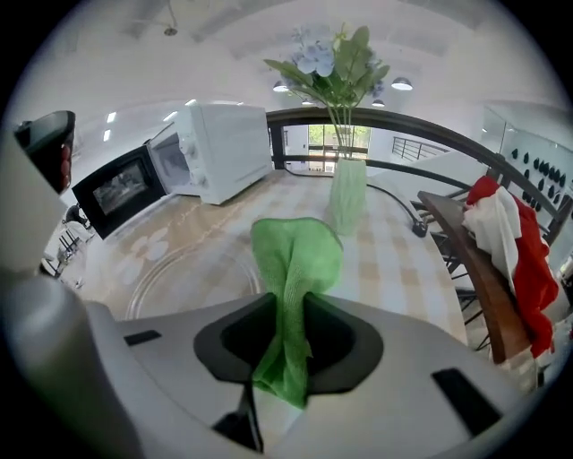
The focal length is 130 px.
Locate a plate and estimate the distance from the camera (inches). (Use "missing" if it's out of view.)
Answer: [189, 273], 7.1 inches
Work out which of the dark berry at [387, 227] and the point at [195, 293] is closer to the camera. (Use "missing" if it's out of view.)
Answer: missing
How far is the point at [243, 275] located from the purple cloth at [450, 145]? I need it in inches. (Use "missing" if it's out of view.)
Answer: missing
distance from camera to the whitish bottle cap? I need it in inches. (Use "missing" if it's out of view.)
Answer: missing
Depth estimate for the cloth at [295, 264], please. I need it in inches. (Use "missing" if it's out of view.)
Answer: 4.2 inches.
